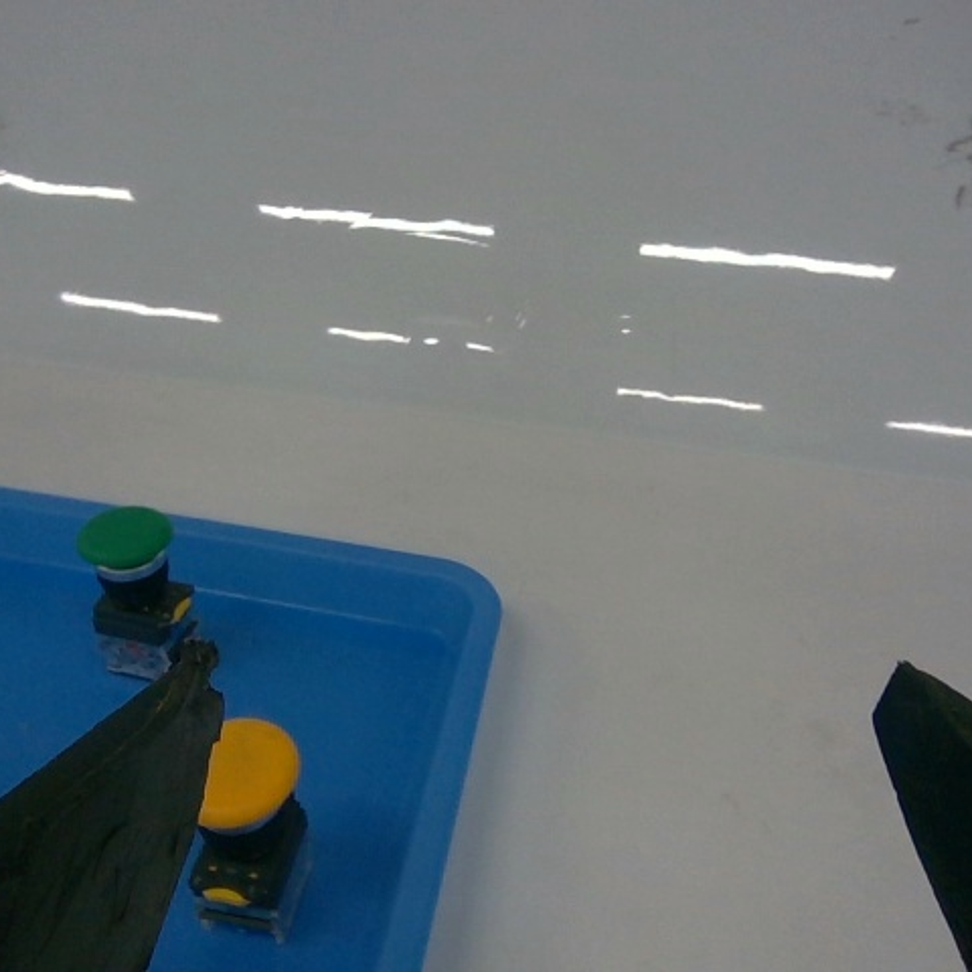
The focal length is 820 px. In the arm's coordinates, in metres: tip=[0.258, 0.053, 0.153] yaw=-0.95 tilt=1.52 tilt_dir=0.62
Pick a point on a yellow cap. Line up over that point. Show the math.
Yellow cap: pixel (252, 778)
Spot straight below the gripper: below the picture
Error right in the picture ~ -0.072 m
Error up in the picture ~ 0.087 m
Picture right, in the arm's axes = (cos(yaw), sin(yaw)) = (cos(-0.95), sin(-0.95)) = (0.582, -0.813)
Picture up, in the arm's axes = (-sin(yaw), cos(yaw)) = (0.813, 0.582)
Move = error right * picture right + error up * picture up = -0.072 * (0.582, -0.813) + 0.087 * (0.813, 0.582) = (0.029, 0.109) m
Target = tip + move = (0.258, 0.053) + (0.029, 0.109) = (0.287, 0.162) m
Length of the move = sqrt(0.029**2 + 0.109**2) = 0.113 m
Already lined up (within 0.02 m)? 0.113 >= 0.02, so no
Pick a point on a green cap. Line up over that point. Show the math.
Green cap: pixel (122, 537)
Spot straight below the gripper: below the picture
Error right in the picture ~ -0.154 m
Error up in the picture ~ 0.202 m
Picture right, in the arm's axes = (cos(yaw), sin(yaw)) = (cos(-0.95), sin(-0.95)) = (0.582, -0.813)
Picture up, in the arm's axes = (-sin(yaw), cos(yaw)) = (0.813, 0.582)
Move = error right * picture right + error up * picture up = -0.154 * (0.582, -0.813) + 0.202 * (0.813, 0.582) = (0.075, 0.243) m
Target = tip + move = (0.258, 0.053) + (0.075, 0.243) = (0.333, 0.296) m
Length of the move = sqrt(0.075**2 + 0.243**2) = 0.254 m
Already lined up (within 0.02 m)? 0.254 >= 0.02, so no
